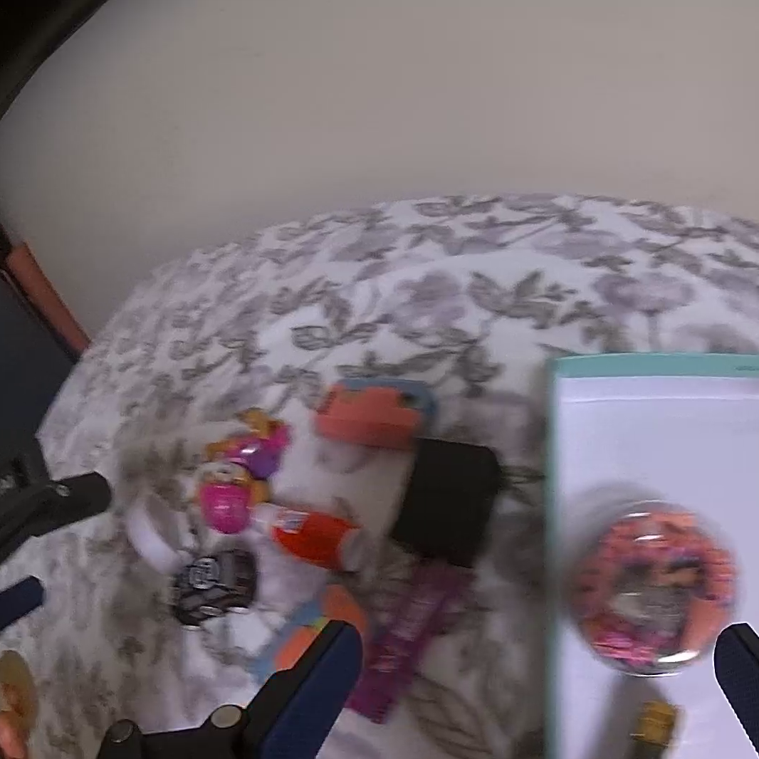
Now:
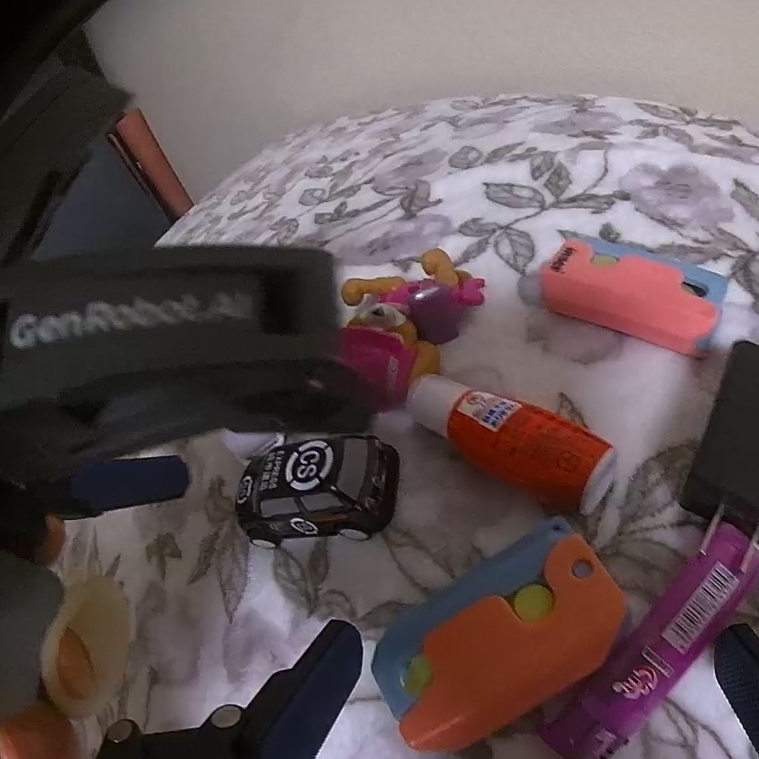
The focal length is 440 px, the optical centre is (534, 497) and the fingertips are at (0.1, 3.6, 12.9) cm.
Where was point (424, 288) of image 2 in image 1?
[249, 443]
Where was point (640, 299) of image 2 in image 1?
[370, 422]
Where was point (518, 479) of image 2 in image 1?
[309, 559]
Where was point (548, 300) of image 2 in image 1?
[323, 434]
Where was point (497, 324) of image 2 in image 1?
[299, 455]
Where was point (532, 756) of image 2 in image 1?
[354, 721]
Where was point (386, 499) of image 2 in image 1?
[251, 584]
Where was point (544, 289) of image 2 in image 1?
[319, 427]
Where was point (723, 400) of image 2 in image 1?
[407, 486]
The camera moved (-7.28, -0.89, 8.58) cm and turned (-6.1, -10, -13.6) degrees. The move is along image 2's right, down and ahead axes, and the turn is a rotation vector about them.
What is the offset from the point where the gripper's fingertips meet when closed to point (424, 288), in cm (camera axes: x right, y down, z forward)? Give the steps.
Same point in image 1: (249, 443)
Lens distortion: too large to triangulate
Depth by eye ≈ 15.4 cm
Right of the camera ≈ -4.3 cm
Down from the camera ≈ -8.2 cm
From the fingertips = (right, down, depth) - fingertips = (-4.3, -8.2, 15.4) - (0.1, 3.6, 12.9) = (-4.4, -11.8, 2.5) cm
Between the fingers? no
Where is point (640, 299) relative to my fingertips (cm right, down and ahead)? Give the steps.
Same point in image 1: (370, 422)
Lens distortion: too large to triangulate
Depth by eye ≈ 14.3 cm
Right of the camera ≈ 3.8 cm
Down from the camera ≈ -7.1 cm
From the fingertips = (right, down, depth) - fingertips = (3.8, -7.1, 14.3) - (0.1, 3.6, 12.9) = (3.7, -10.7, 1.4) cm
Between the fingers? no
